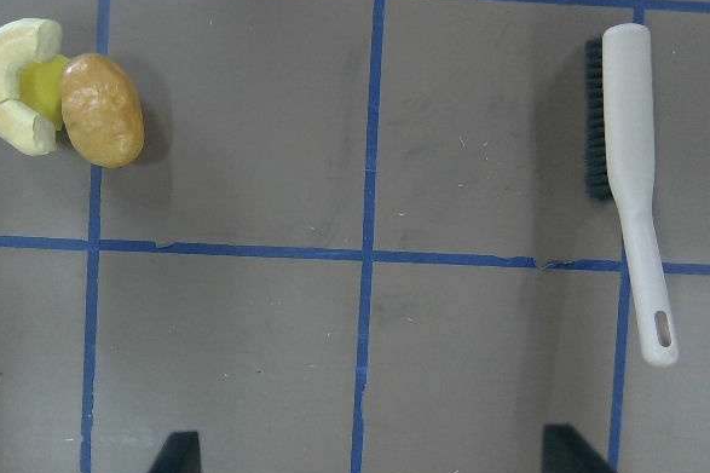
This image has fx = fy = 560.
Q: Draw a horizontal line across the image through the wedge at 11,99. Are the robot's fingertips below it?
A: Yes.
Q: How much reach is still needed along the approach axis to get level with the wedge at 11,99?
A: 0.297m.
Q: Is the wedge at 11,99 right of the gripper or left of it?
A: Left.
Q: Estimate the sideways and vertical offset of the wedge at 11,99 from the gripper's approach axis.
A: 0.264m left; 0.138m up.
